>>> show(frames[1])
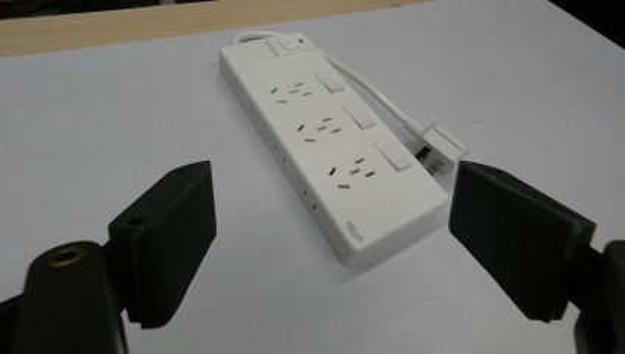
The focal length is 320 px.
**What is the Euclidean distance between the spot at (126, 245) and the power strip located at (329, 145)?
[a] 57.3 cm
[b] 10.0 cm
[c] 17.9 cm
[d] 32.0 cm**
c

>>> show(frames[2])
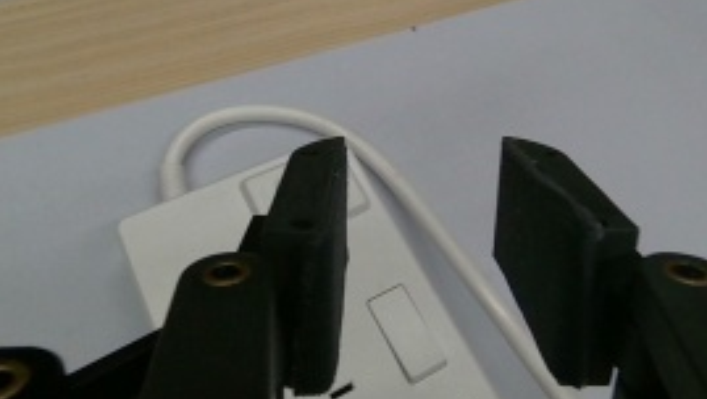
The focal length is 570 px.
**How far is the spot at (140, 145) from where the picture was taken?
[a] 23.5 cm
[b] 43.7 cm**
a

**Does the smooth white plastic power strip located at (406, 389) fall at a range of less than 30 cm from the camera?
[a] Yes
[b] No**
a

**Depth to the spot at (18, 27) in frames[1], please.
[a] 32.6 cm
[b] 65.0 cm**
a

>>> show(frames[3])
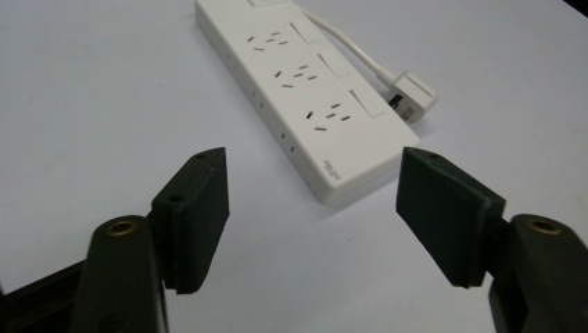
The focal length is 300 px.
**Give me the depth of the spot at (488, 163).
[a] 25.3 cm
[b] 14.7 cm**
a

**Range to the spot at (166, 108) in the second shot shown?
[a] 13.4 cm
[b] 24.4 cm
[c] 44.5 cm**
b

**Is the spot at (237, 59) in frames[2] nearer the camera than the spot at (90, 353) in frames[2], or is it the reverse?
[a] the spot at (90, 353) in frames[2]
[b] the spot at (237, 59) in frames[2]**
a

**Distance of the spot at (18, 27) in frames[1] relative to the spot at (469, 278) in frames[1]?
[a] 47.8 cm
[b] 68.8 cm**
a

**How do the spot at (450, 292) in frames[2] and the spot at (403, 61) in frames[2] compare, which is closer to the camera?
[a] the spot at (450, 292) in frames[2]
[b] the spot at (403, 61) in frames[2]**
a

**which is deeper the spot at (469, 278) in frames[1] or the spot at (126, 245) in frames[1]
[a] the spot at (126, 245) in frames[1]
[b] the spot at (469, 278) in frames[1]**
b

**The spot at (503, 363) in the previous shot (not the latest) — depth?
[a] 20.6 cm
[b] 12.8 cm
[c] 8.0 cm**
a

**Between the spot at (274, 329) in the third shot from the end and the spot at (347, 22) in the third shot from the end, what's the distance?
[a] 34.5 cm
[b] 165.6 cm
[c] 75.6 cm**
a

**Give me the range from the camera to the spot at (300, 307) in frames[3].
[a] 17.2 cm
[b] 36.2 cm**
a

